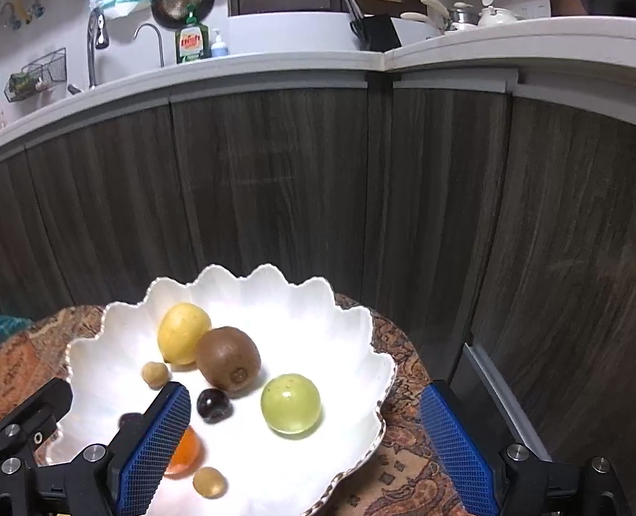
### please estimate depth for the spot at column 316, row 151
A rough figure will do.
Measured from the camera, the spot at column 316, row 151 is 66 cm away.

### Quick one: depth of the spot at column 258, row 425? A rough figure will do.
The spot at column 258, row 425 has a depth from the camera of 24 cm.

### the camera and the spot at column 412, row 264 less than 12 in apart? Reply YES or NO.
NO

